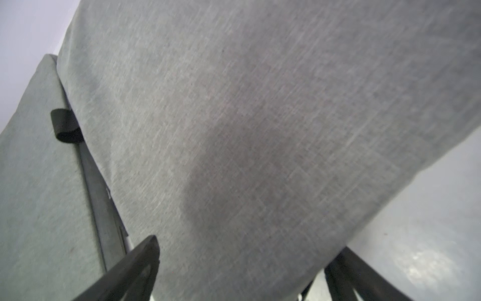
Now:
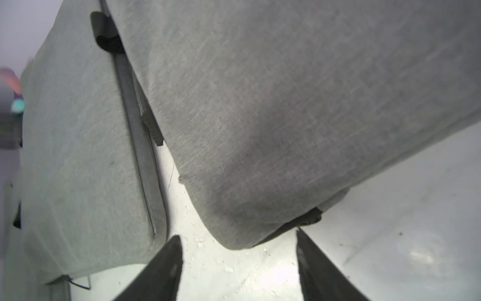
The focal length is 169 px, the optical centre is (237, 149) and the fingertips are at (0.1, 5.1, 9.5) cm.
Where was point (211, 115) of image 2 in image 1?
[172, 204]
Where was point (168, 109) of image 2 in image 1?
[130, 200]
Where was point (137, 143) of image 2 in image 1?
[100, 221]
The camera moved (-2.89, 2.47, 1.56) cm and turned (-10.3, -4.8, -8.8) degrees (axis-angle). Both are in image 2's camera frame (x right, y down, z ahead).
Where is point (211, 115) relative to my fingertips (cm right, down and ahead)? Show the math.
Same point in image 1: (172, 204)
Lens distortion: small, but non-square pixels can throw off triangulation
Estimated depth ≈ 12.8 cm
Right of the camera ≈ -2.0 cm
Down from the camera ≈ -2.4 cm
From the fingertips = (right, down, depth) - fingertips = (-2.0, -2.4, 12.8) - (0.1, 5.1, 9.5) = (-2.1, -7.5, 3.3) cm
Would the fingertips close on that exact spot? no
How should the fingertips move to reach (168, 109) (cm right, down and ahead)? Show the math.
Same point in image 1: (130, 200)
Lens distortion: small, but non-square pixels can throw off triangulation
Estimated depth ≈ 15.2 cm
Right of the camera ≈ -6.2 cm
Down from the camera ≈ -3.3 cm
From the fingertips = (right, down, depth) - fingertips = (-6.2, -3.3, 15.2) - (0.1, 5.1, 9.5) = (-6.3, -8.4, 5.7) cm
Would the fingertips close on that exact spot? no
